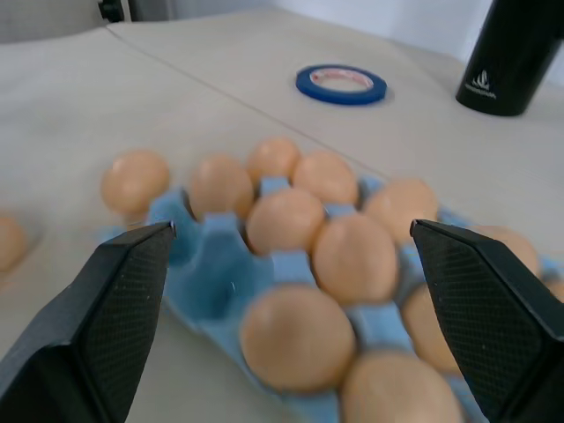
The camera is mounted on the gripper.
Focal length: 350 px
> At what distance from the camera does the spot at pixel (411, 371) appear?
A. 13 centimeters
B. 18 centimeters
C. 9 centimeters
A
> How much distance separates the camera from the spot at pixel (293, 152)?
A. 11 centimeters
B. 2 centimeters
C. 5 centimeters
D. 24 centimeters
D
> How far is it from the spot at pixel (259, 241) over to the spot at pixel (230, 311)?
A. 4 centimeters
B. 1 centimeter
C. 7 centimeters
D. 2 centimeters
A
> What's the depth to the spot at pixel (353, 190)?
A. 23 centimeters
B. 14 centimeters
A
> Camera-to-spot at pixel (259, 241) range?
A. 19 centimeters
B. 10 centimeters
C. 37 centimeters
A
